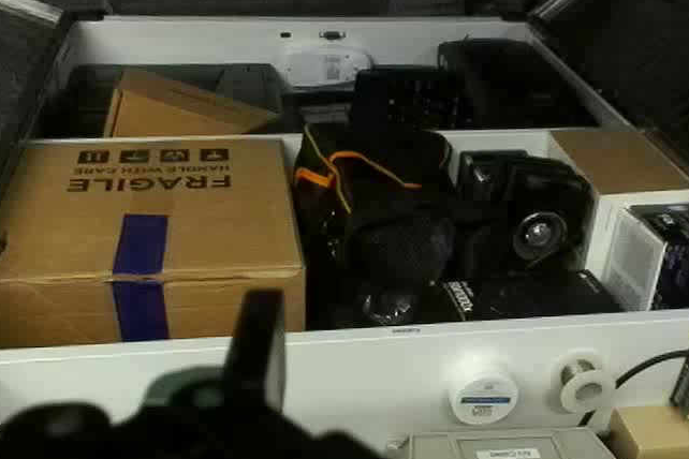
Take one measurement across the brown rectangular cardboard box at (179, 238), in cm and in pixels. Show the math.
True size ≈ 29.4 cm
Edge pixels: (5, 246), (295, 234)
Apparent size = √((295 - 5)² + (246 - 234)²) = 290 px
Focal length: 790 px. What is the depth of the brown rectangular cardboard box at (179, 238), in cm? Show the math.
Distance = focal length × true size / apparent size = 790 × 29.4 / 290 = 80.1 cm
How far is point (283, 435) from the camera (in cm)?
10.3
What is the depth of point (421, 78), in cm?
122.6
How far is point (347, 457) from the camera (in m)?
0.093
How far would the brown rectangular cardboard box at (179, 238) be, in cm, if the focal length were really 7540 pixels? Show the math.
Distance = focal length × true size / apparent size = 7540 × 29.4 / 290 = 764.4 cm
